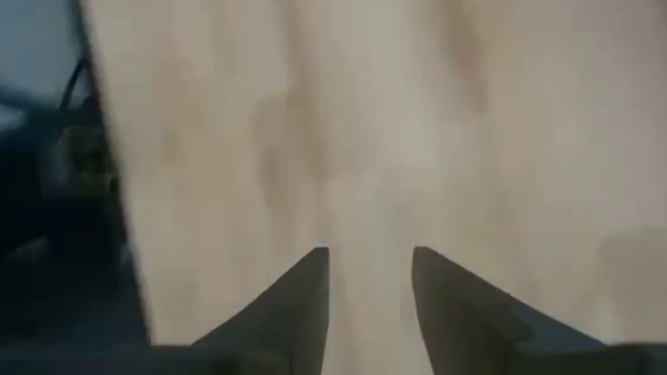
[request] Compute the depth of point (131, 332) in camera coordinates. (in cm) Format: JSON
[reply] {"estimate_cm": 37.2}
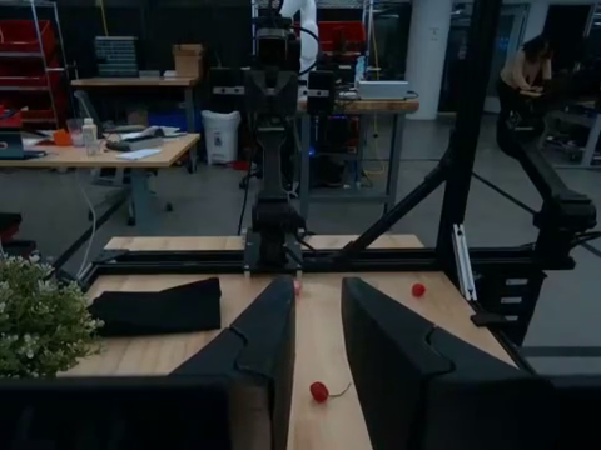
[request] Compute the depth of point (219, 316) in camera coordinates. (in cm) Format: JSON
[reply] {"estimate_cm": 68.0}
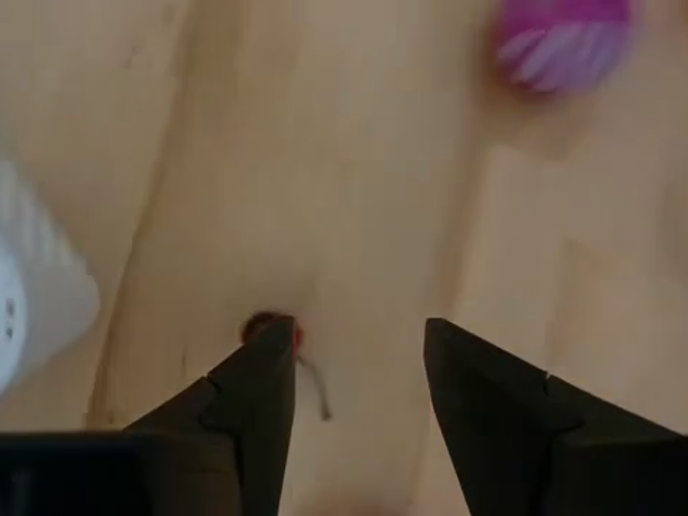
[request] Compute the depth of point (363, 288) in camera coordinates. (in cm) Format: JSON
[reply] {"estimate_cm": 19.7}
